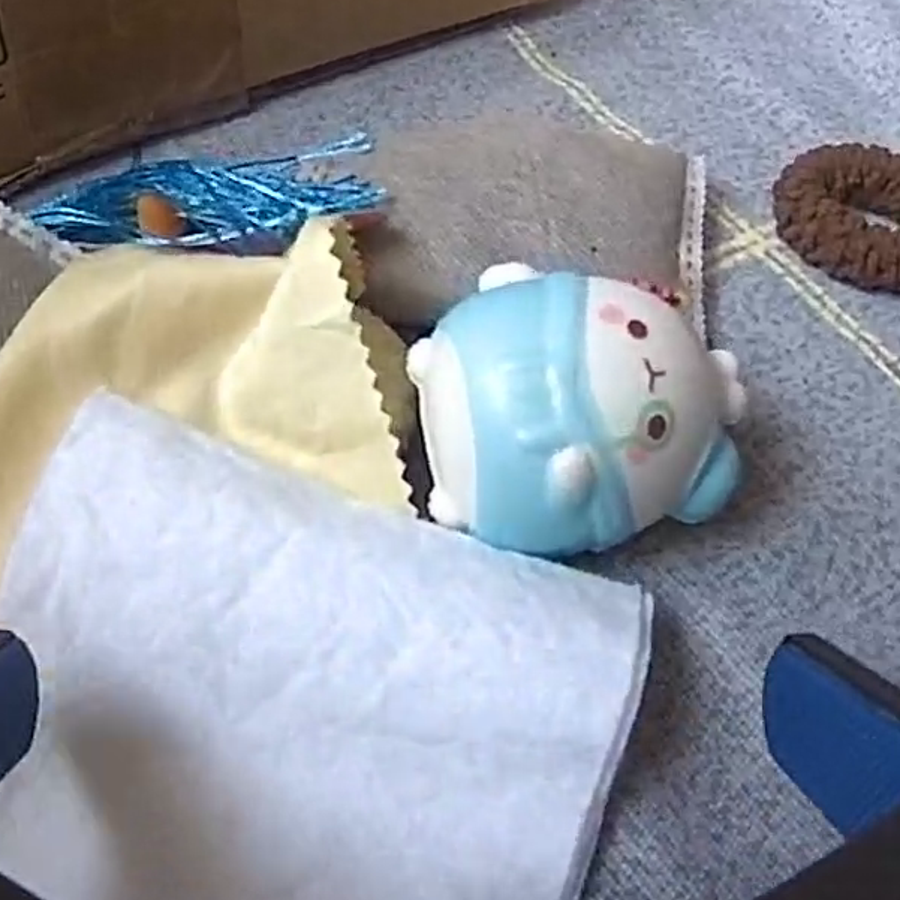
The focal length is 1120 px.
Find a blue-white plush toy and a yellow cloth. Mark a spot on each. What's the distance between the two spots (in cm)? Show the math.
Blue-white plush toy: at (577, 409), depth ≈ 16.1 cm
Yellow cloth: at (268, 355), depth ≈ 18.5 cm
Difference across the image ≈ 4.8 cm
Depth difference = 18.5 − 16.1 = 2.4 cm
Straight-line distance = √(difference across the image² + depth difference²) = √(4.8² + 2.4²) = 5.4 cm
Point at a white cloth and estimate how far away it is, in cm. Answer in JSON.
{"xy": [319, 721], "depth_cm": 15.4}
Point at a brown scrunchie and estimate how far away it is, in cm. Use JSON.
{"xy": [834, 199], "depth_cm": 24.7}
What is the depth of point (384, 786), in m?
0.15
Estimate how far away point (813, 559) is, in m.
0.19
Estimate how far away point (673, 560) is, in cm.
18.7
